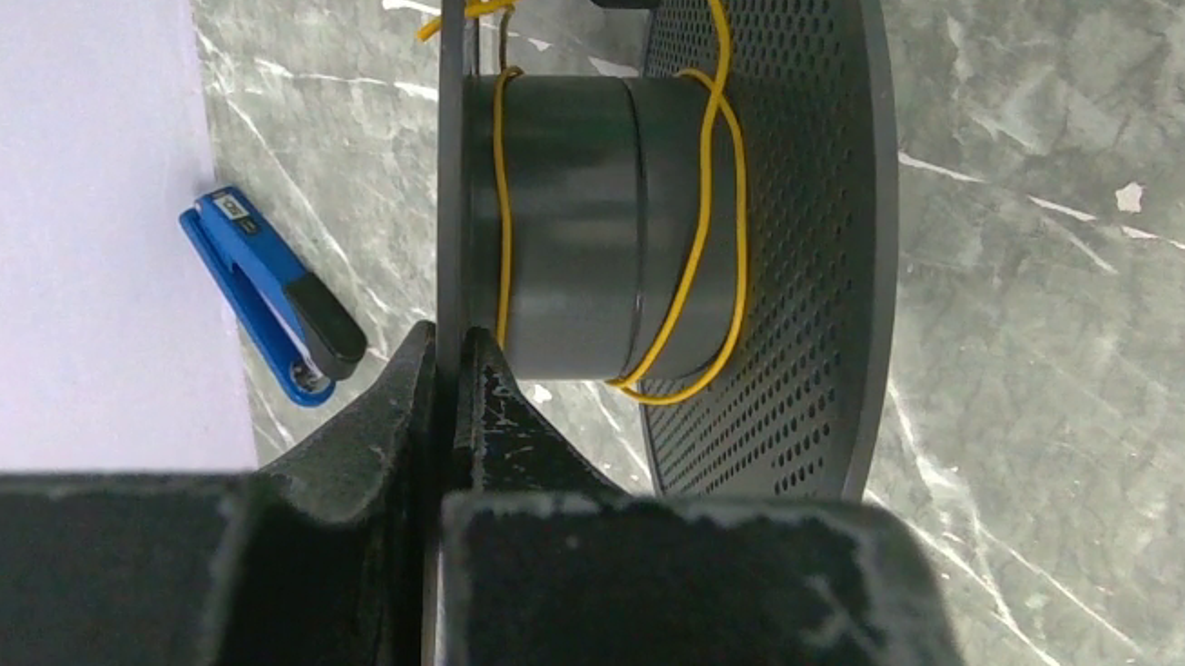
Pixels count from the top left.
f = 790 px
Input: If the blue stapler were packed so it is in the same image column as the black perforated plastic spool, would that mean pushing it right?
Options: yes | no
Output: yes
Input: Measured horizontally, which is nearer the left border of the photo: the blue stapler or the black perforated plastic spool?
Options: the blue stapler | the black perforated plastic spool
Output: the blue stapler
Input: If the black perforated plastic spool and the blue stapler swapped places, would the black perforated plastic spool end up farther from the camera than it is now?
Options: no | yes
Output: yes
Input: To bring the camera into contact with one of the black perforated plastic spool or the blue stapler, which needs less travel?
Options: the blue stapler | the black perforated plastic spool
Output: the black perforated plastic spool
